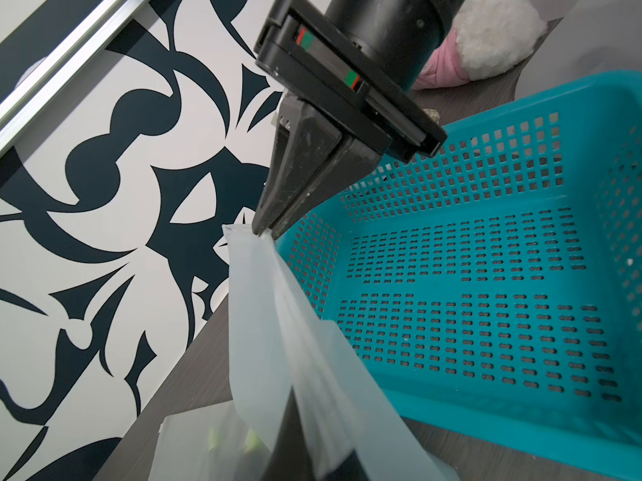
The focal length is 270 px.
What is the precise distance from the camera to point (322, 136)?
0.405 ft

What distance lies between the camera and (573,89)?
0.233 meters

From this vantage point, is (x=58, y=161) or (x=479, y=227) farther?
(x=58, y=161)

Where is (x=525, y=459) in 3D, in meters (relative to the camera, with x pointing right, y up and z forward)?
(0.154, -0.155, 0.217)

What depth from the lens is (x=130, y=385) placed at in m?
0.522

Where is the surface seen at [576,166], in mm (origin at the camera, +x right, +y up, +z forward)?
(244, 67, 267)

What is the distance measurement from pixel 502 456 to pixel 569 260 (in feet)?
0.565

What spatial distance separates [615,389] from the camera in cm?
20.9

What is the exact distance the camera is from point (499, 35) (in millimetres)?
383

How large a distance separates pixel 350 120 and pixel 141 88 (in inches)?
18.55

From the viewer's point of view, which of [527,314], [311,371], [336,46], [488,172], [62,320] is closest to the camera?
[311,371]

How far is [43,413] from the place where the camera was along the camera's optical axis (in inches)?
17.72

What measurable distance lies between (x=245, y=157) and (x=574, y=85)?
492 millimetres

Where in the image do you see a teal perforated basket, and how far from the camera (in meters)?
(500, 292), 0.282 meters

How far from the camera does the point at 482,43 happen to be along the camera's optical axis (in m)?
0.393

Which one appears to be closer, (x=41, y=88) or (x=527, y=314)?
(x=527, y=314)

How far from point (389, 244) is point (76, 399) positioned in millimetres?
605

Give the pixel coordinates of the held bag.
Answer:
(270, 312)

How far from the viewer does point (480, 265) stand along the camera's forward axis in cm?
30.7
